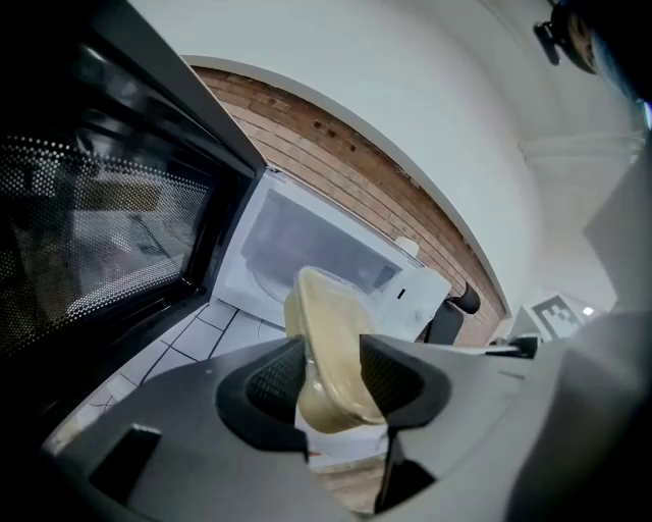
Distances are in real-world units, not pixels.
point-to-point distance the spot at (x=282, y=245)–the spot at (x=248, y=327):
30 cm
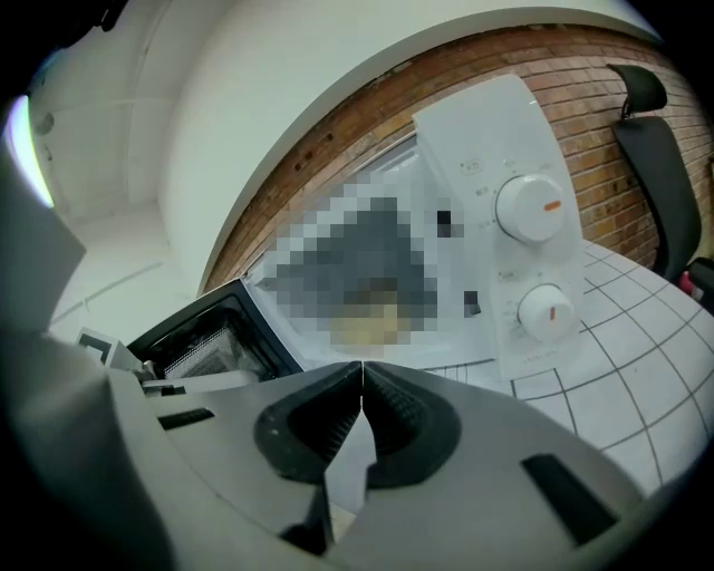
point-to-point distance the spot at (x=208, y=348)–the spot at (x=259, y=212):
84 cm
